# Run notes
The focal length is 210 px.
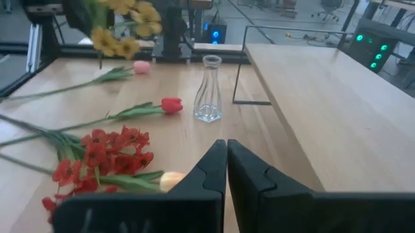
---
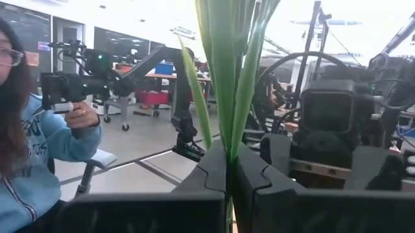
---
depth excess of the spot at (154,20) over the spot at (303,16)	86 cm
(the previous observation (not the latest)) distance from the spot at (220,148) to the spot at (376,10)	409 cm
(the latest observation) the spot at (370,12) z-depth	405 cm
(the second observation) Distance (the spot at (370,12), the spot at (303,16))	128 cm
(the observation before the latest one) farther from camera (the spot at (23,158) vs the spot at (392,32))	The spot at (392,32)
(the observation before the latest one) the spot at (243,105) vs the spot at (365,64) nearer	The spot at (243,105)
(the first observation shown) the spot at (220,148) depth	9 cm
